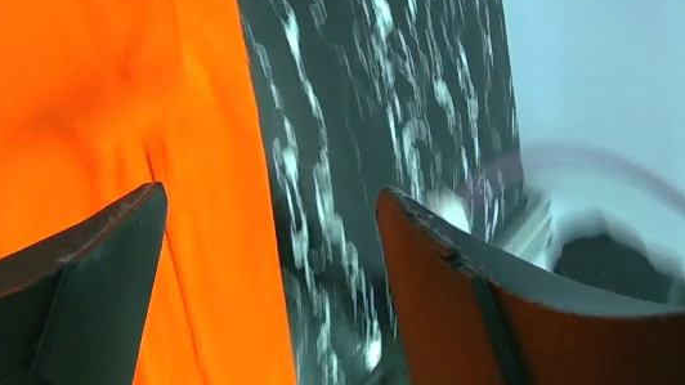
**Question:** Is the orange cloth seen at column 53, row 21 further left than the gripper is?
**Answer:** yes

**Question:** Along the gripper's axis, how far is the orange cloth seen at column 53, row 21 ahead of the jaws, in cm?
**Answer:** about 15.1 cm

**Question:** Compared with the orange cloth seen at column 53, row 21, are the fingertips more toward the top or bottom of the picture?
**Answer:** bottom

